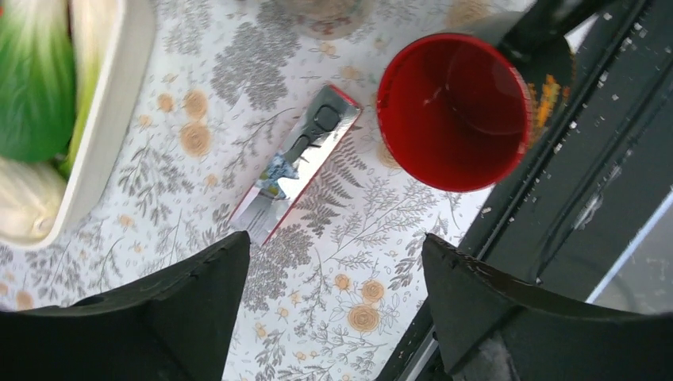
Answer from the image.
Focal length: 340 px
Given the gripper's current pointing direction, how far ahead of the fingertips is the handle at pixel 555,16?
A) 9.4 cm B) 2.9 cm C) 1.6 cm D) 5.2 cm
A)
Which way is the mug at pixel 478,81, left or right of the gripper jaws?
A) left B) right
B)
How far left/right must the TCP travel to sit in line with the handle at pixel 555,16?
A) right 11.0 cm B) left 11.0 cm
A)
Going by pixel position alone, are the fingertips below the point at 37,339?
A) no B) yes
A)
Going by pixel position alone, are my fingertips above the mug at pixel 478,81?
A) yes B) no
B)
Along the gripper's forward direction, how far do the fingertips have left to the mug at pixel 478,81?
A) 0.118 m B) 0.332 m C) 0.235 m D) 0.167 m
D)
